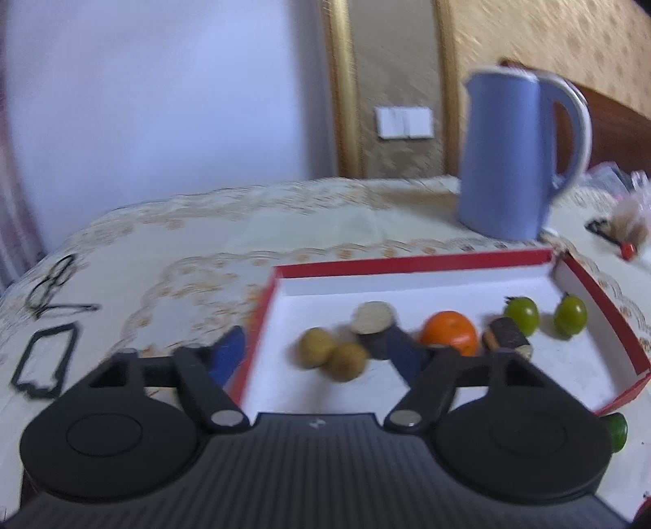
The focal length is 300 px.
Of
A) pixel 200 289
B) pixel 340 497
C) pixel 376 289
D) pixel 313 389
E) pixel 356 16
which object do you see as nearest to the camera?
pixel 340 497

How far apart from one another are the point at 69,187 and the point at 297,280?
3.511 feet

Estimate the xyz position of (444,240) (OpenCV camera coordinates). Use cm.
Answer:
(16.9, -2.2, 37.6)

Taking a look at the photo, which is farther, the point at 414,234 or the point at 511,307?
the point at 414,234

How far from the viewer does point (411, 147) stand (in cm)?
85.0

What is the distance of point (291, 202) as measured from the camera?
1.755 feet

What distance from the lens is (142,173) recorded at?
0.86 metres

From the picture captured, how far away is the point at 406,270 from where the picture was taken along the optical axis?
28.3 cm

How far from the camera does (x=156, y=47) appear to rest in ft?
2.21

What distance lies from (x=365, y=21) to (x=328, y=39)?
0.436 feet

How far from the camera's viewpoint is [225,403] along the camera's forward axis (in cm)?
6.5

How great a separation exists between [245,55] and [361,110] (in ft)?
1.28

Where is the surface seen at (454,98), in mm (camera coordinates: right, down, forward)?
(422, -485, 768)

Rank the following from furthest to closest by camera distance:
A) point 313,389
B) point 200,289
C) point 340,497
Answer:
point 200,289, point 313,389, point 340,497

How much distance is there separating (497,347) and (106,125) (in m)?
1.12

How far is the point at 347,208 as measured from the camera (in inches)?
19.40

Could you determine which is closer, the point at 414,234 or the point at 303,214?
the point at 414,234

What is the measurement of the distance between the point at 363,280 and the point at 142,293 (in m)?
0.27

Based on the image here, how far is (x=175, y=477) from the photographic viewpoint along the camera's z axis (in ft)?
0.13

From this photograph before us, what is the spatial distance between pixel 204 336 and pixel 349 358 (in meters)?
0.14

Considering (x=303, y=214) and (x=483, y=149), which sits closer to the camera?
(x=483, y=149)

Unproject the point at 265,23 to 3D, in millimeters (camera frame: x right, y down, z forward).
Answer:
(-152, -696, 698)

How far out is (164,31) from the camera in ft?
2.14
